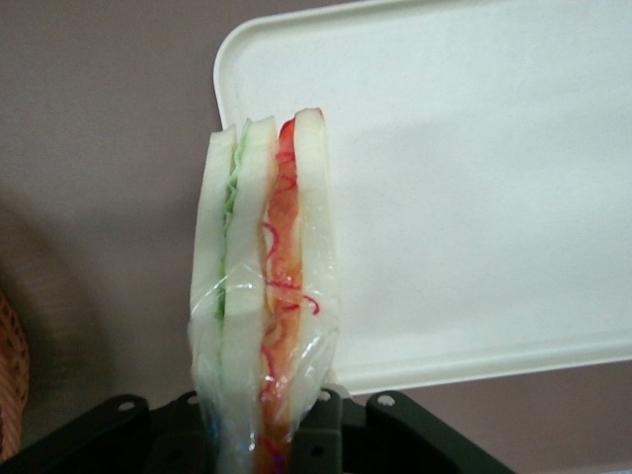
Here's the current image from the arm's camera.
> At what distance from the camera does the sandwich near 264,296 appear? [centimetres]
11.7
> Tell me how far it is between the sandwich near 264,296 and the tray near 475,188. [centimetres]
20.3
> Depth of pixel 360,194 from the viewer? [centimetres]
26.7
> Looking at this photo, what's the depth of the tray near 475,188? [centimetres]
26.6
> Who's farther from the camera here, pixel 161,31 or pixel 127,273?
pixel 127,273
